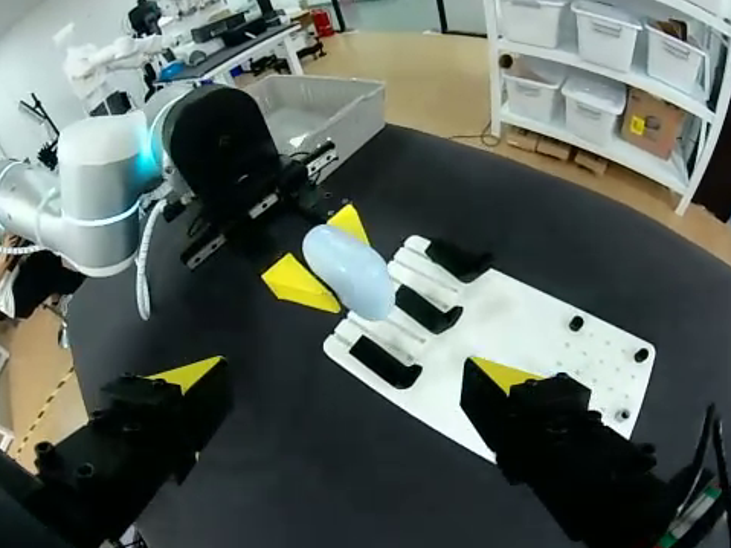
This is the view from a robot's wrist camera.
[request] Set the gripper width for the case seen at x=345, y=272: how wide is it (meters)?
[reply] 0.027m
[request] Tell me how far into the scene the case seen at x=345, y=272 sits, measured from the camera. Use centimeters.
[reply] 14.9cm
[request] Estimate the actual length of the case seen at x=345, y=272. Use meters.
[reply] 0.057m
